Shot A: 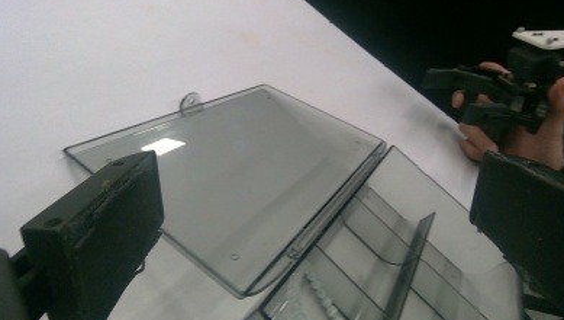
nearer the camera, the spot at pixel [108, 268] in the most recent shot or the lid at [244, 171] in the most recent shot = spot at pixel [108, 268] in the most recent shot
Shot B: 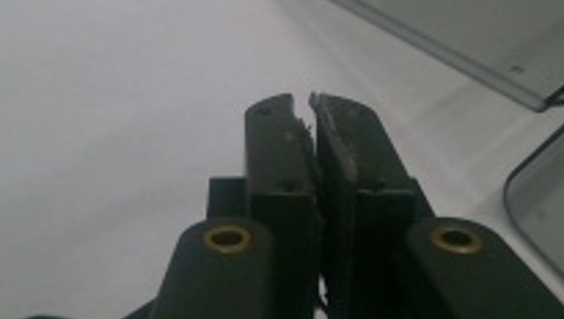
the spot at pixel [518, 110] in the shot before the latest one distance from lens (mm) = 331
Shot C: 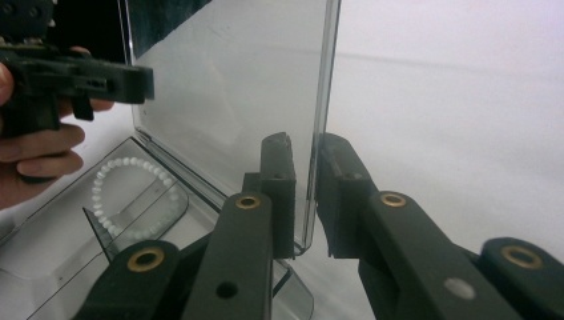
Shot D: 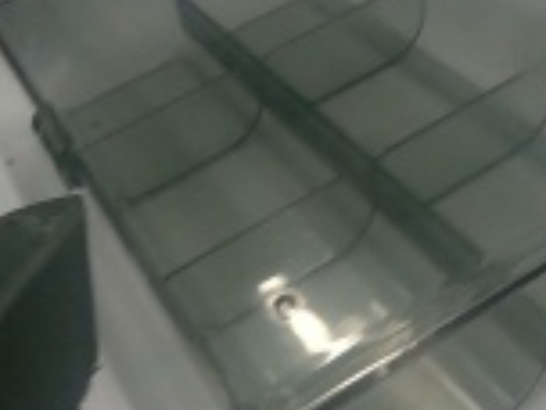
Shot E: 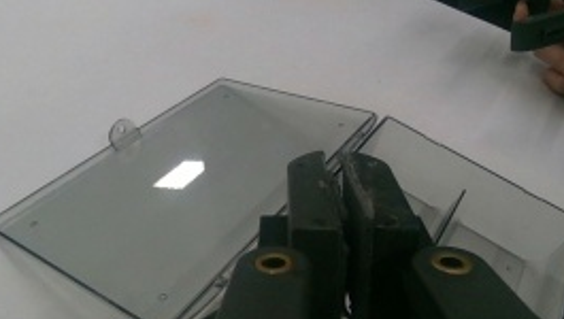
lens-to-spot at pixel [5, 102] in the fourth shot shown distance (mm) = 289
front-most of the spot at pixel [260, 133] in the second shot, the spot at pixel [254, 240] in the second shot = spot at pixel [254, 240] in the second shot
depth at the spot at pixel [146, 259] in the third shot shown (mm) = 59
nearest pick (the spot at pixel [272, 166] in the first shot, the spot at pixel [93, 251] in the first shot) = spot at pixel [93, 251] in the first shot
